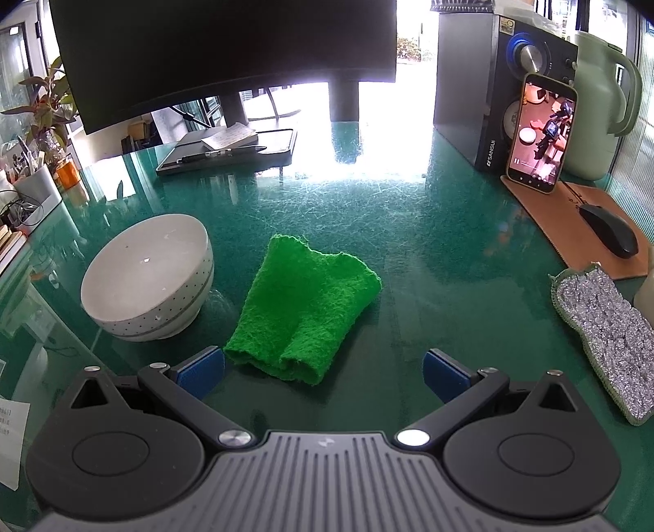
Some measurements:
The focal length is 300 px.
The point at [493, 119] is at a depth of 0.316m.
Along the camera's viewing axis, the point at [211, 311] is 0.227m out.
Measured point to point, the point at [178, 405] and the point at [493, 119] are 0.434m apart.
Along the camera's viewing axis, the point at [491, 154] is 0.351m out.
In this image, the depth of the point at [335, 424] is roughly 0.164m.
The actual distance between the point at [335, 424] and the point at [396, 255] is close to 0.153m.
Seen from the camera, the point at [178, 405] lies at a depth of 0.067m.
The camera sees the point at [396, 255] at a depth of 0.260m.
